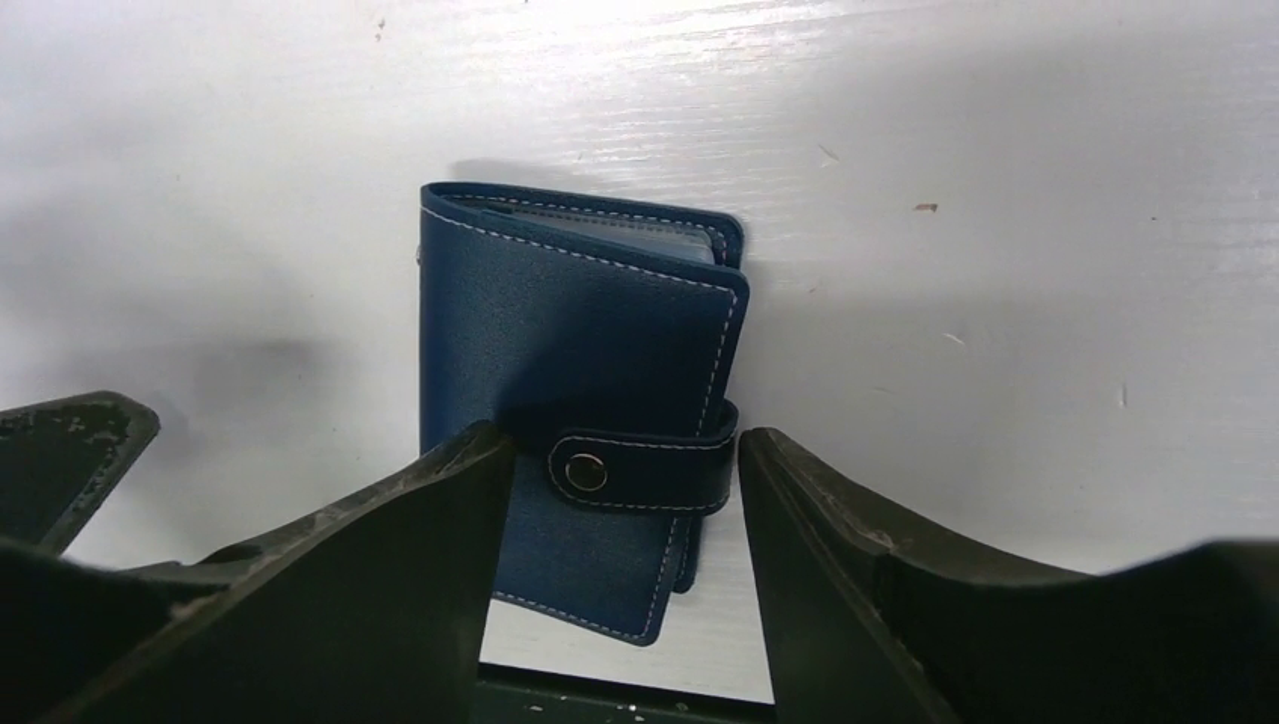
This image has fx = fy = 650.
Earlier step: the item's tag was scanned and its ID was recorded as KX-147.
Q: What's the range from the camera to the navy card holder near x=572, y=317?
A: Around 14 cm.
Q: 15 cm: is the navy card holder near x=572, y=317 wider than that?
A: no
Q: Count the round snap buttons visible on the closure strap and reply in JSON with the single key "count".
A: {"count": 1}
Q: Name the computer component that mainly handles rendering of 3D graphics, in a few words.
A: The graphics processing unit (GPU)
Q: How long is the navy card holder near x=572, y=317 from one end to the other?
A: It's 11 cm long.
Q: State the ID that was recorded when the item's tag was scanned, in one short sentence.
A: The recorded ID was KX-147.
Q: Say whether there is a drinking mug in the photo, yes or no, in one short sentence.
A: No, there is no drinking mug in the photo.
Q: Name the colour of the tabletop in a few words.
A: White or very pale grey
